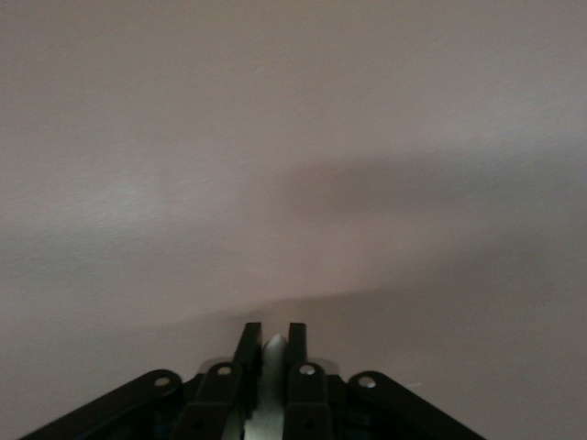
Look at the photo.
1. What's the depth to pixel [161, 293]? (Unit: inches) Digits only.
7.6
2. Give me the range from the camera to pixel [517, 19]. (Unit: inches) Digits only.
7.1
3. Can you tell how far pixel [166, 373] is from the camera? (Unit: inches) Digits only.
4.5
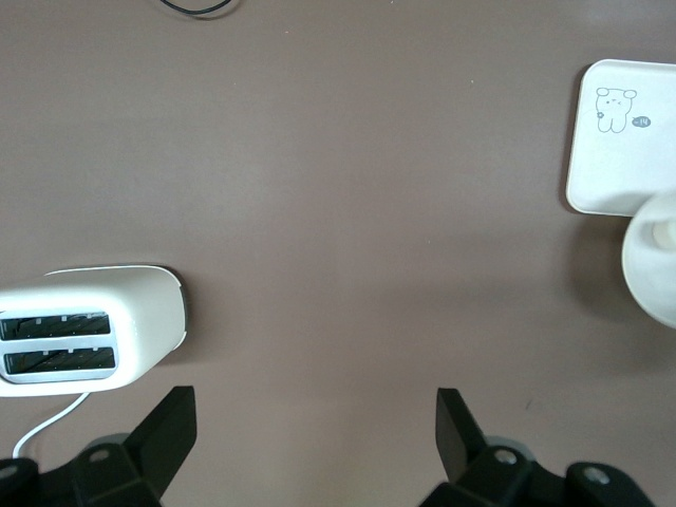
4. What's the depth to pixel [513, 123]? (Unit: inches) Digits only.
23.8
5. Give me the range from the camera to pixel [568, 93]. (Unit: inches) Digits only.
23.7
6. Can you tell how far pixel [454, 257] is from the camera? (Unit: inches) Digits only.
24.7
